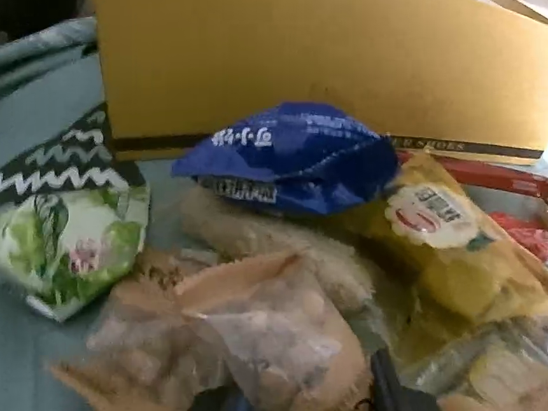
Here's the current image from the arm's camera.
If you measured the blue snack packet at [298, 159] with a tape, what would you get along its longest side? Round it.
approx. 8 centimetres
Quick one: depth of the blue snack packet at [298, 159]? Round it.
approx. 15 centimetres
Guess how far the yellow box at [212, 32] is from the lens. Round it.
approx. 16 centimetres
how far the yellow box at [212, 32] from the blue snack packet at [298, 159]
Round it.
approx. 9 centimetres
